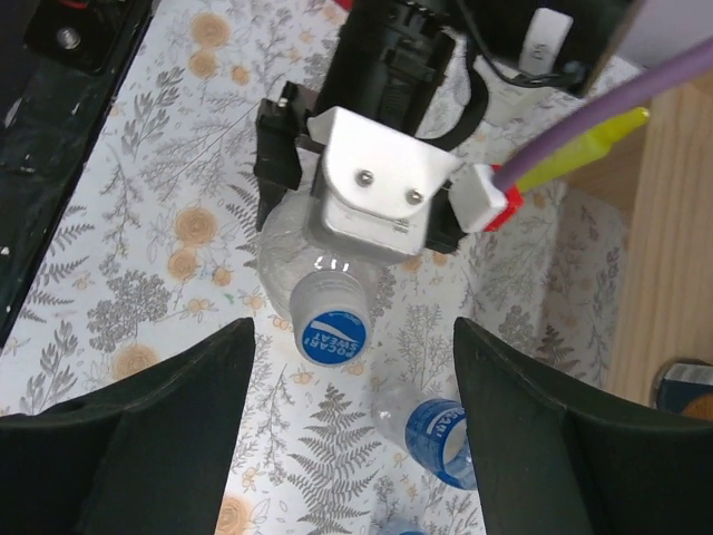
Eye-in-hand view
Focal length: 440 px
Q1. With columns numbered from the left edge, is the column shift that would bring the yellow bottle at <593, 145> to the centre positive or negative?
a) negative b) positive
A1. a

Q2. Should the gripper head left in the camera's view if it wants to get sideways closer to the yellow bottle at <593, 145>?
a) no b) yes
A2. a

